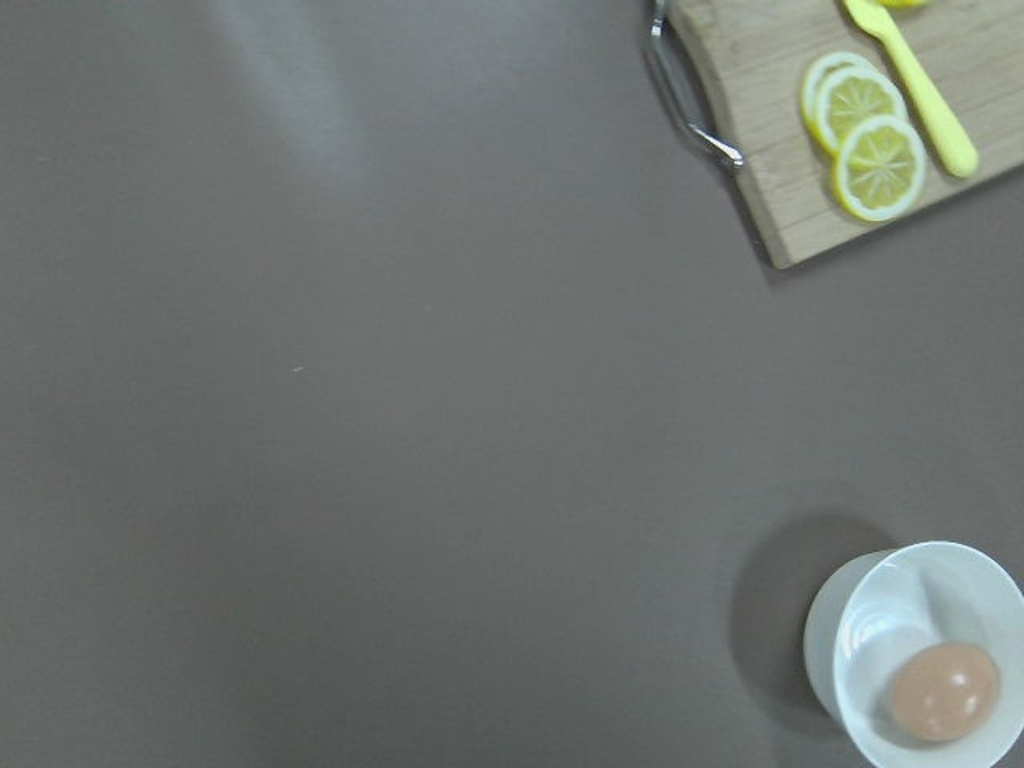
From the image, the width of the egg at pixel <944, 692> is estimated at 2 inches.
